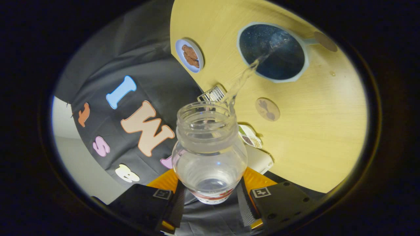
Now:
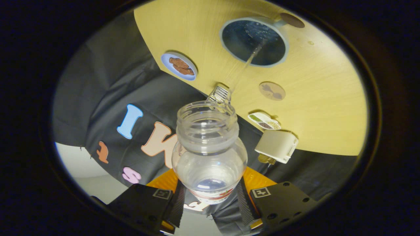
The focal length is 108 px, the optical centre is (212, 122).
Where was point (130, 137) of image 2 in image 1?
[114, 107]
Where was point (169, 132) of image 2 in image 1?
[153, 115]
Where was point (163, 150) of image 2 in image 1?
[141, 131]
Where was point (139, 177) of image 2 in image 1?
[108, 150]
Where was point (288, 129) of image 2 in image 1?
[268, 151]
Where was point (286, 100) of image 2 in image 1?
[277, 123]
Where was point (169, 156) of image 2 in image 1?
[143, 139]
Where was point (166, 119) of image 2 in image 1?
[156, 101]
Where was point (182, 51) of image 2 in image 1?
[198, 42]
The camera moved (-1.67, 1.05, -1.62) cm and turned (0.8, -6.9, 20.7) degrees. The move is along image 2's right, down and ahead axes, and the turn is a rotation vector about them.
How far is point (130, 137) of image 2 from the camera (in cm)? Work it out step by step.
In image 1: (114, 107)
Lens distortion: too large to triangulate
Depth by eye: about 67.6 cm
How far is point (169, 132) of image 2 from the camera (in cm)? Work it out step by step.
In image 1: (153, 115)
Lens distortion: too large to triangulate
Depth by eye: about 71.5 cm
